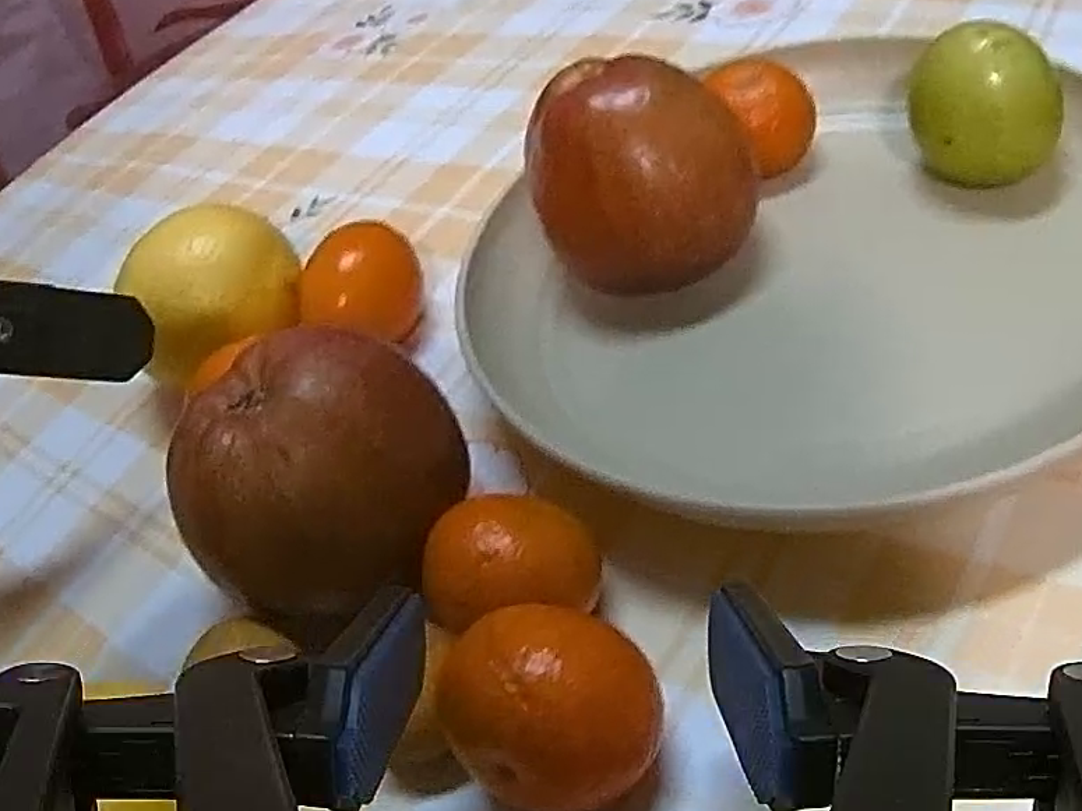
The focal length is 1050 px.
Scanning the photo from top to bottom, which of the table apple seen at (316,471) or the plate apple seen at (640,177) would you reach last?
the table apple

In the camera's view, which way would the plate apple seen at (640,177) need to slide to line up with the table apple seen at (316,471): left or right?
left

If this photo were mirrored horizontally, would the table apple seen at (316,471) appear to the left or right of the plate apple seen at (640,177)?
right

